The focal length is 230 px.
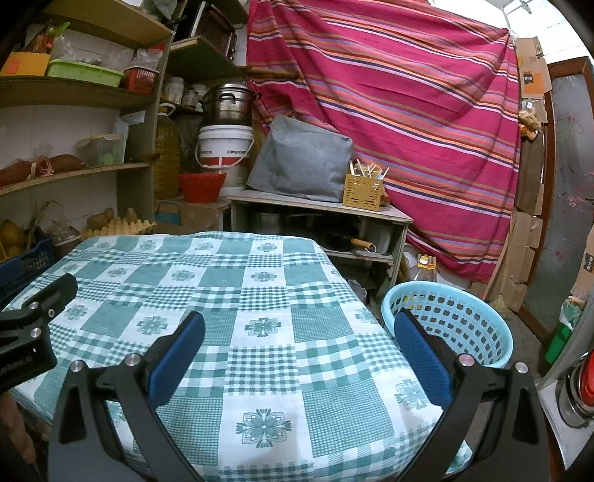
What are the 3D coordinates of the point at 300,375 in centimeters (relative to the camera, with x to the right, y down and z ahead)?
(0.4, 14.8, 22.4)

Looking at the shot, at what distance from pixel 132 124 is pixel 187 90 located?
1.590 ft

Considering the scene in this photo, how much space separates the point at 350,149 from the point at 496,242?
124.4 centimetres

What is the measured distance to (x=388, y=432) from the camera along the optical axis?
148mm

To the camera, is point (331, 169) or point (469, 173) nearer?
point (331, 169)

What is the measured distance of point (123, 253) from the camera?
18.30 inches

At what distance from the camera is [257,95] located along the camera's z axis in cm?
106.4

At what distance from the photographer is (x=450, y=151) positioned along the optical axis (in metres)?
1.05

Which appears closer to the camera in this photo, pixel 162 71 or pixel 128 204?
pixel 162 71

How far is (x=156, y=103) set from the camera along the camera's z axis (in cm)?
72.7

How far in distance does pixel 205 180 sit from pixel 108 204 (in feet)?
1.74

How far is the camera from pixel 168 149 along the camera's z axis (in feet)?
3.12

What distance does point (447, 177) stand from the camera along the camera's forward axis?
3.580ft

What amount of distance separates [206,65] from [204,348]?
4.451ft

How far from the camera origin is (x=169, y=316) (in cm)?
29.2

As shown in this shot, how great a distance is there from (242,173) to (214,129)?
0.912 ft

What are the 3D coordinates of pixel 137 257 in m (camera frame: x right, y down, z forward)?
(-0.381, 0.038, 0.459)

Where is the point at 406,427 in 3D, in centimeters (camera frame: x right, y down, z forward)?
(10.5, 17.9, 14.9)

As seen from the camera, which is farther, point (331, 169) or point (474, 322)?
point (331, 169)

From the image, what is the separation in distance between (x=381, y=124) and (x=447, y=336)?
3.564 ft

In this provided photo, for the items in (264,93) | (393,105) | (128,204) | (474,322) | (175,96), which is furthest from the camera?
(264,93)

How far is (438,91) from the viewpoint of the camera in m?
0.93

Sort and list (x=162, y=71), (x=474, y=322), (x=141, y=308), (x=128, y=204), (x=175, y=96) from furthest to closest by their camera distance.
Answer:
(x=175, y=96) → (x=128, y=204) → (x=162, y=71) → (x=474, y=322) → (x=141, y=308)
